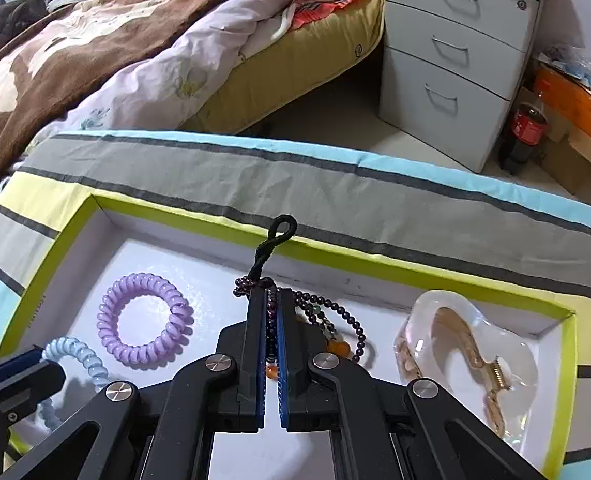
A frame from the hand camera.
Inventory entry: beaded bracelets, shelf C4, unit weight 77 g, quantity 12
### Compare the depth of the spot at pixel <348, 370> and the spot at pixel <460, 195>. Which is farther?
spot at pixel <460, 195>

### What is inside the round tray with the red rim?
The tray is rectangular with a green rim; it holds hair ties, a beaded bracelet and a hair claw.

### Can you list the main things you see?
Coiled hair ties, beaded bracelet, clear hair claw, tray, bed, drawers, bottle

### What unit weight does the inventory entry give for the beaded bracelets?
The entry gives a unit weight of 77 g.

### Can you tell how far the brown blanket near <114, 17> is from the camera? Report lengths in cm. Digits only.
68.5

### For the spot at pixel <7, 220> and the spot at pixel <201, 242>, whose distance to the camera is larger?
spot at pixel <7, 220>

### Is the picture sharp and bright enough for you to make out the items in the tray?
Yes, the light is even and the items in the tray are clear enough to make out.

